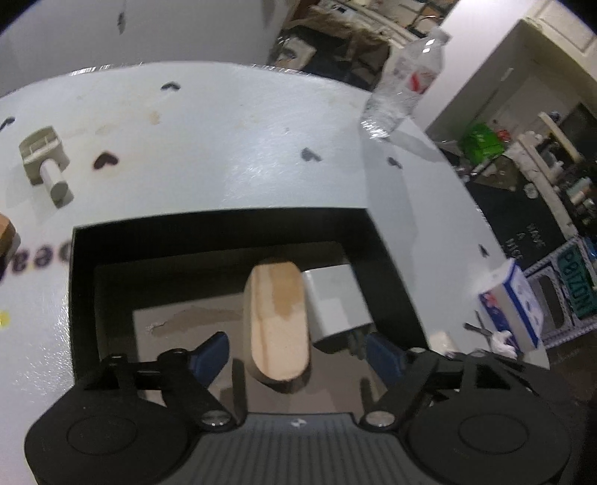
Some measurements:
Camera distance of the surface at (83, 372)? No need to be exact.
95 millimeters
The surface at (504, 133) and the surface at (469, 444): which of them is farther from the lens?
The surface at (504, 133)
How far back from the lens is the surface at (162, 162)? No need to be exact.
234 millimeters
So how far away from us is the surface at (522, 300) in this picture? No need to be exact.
285 millimeters
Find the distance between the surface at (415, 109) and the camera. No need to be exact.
1454 millimeters
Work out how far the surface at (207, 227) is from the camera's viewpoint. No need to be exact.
159 millimeters
